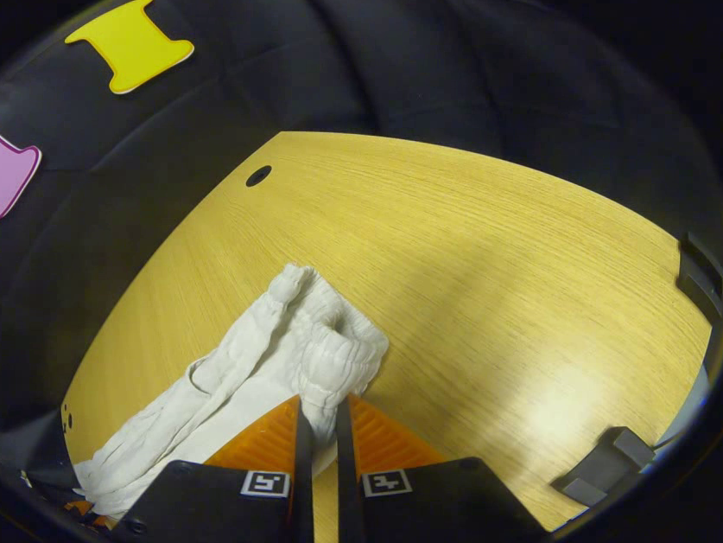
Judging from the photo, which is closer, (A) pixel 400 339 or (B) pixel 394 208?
(A) pixel 400 339

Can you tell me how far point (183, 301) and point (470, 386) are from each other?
0.334 metres

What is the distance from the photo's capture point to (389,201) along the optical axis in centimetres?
24.3

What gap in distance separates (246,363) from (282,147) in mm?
417

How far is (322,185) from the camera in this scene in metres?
0.308

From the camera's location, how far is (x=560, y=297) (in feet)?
0.444

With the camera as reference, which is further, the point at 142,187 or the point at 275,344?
the point at 142,187

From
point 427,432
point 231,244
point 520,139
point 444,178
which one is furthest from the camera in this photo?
point 520,139

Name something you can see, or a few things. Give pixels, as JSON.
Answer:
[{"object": "elastic waistband", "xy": [332, 351]}]

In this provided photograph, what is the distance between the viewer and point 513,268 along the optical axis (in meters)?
0.159

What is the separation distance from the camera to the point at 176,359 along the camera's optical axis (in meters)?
0.245

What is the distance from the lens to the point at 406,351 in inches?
6.32

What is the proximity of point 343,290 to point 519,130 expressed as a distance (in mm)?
555

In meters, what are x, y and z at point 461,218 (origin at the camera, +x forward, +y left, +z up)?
(0.197, -0.077, 0.045)

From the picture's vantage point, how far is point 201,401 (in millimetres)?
186

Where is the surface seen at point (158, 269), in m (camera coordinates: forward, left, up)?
(0.395, 0.356, 0.008)

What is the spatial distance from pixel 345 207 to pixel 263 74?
41.7 centimetres

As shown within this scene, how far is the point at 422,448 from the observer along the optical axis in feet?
0.269
